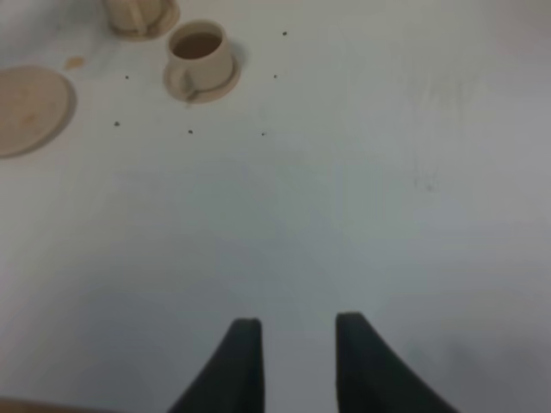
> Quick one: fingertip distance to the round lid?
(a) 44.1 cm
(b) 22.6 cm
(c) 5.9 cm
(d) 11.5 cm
(a) 44.1 cm
